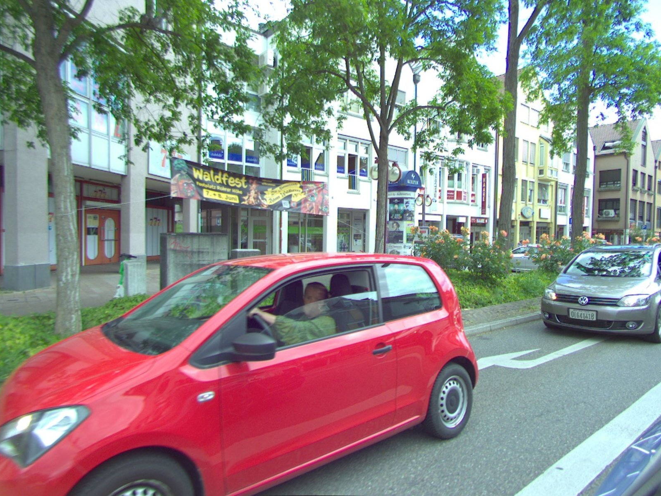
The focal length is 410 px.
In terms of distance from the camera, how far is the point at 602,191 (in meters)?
49.5

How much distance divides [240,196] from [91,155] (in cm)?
795

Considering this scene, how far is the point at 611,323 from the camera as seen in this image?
678 centimetres

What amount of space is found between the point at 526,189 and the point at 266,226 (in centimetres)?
2504

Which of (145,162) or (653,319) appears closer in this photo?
(653,319)

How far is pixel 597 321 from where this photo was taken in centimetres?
685

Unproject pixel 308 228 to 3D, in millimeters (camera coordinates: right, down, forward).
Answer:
(-1352, -1103, 24441)

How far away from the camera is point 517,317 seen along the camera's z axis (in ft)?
27.1

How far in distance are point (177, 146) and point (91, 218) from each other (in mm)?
10717

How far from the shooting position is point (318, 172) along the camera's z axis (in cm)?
2130

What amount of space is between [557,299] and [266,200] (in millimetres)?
5314

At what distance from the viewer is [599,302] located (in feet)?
22.5

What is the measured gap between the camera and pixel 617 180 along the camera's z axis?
159ft

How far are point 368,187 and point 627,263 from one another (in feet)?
51.5

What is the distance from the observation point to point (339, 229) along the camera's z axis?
26.1 metres

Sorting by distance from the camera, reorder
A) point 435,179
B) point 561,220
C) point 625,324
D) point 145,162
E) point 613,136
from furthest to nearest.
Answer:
1. point 613,136
2. point 561,220
3. point 435,179
4. point 145,162
5. point 625,324

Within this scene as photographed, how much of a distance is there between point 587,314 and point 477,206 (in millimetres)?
25805

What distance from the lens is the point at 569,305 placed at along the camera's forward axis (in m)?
7.04

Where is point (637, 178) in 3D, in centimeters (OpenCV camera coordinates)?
(3543, -778, 4881)

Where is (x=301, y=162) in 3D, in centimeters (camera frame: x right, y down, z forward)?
(-151, -419, 2086)

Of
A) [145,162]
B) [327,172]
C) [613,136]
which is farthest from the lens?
[613,136]

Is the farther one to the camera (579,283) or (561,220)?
(561,220)

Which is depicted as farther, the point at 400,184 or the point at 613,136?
the point at 613,136
